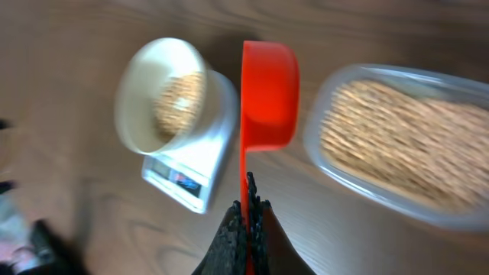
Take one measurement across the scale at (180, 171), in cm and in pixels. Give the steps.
Actual size ≈ 20.9 cm
Edges: (168, 194), (236, 91)
Apparent size = √((236 - 168)² + (194 - 91)²) = 123 px
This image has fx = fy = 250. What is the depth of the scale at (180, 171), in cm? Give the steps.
Depth = focal length × actual size / apparent size = 250 × 20.9 / 123 = 42.5 cm
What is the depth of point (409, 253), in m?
0.26
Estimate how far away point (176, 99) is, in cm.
39.9
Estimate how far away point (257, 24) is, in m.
0.40
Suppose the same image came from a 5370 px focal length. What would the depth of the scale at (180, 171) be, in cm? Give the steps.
Depth = focal length × actual size / apparent size = 5370 × 20.9 / 123 = 912.5 cm
